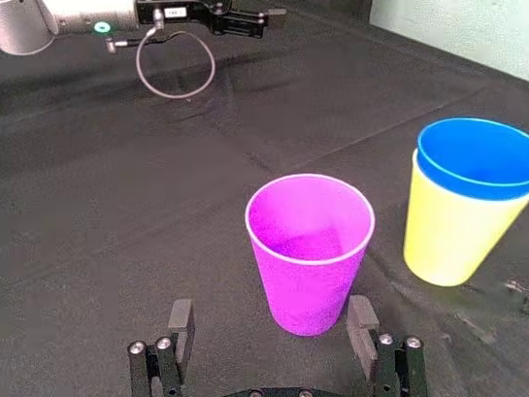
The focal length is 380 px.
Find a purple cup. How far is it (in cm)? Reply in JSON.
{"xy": [311, 221], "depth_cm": 22.8}
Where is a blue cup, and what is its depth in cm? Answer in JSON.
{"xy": [479, 158], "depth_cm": 23.2}
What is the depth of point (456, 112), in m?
0.405
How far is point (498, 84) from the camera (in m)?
0.441
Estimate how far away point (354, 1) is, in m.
0.817
